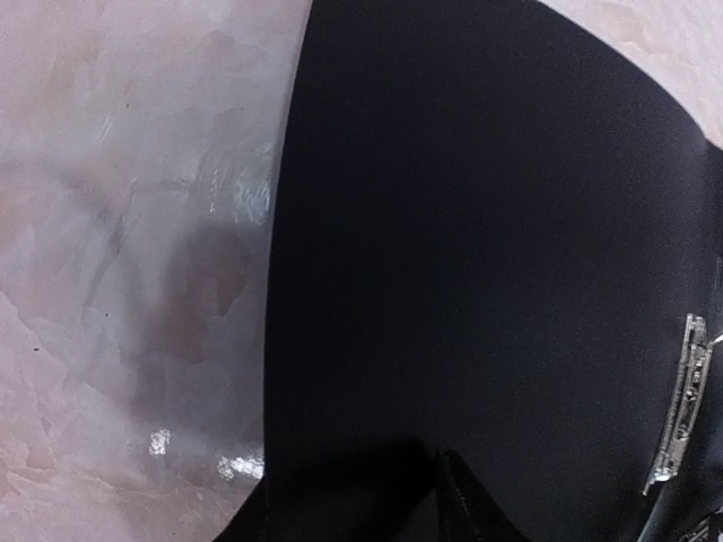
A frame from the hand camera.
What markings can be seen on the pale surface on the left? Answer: Faint, irregular marble-like veins
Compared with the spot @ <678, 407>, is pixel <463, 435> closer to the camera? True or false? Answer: true
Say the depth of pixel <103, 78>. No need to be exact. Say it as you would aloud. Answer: four inches
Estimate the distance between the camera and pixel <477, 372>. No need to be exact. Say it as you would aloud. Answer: five inches
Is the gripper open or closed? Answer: It can't be told from this photo, because the gripper's jaws aren't clearly visible.
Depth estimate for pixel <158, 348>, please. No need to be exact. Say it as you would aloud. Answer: four inches
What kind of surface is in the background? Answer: It is a shiny, pale pinkish surface that looks like marble.
